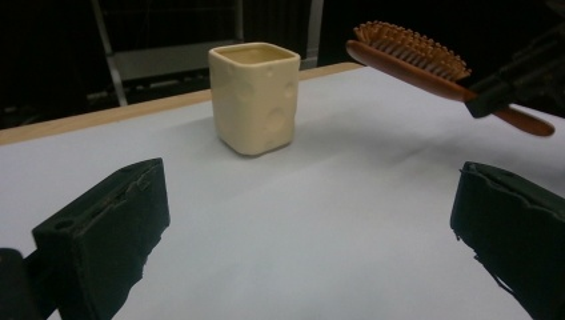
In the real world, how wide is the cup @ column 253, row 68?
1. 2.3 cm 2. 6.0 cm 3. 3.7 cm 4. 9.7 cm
4. 9.7 cm
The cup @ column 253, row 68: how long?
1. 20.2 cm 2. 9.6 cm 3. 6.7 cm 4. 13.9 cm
4. 13.9 cm
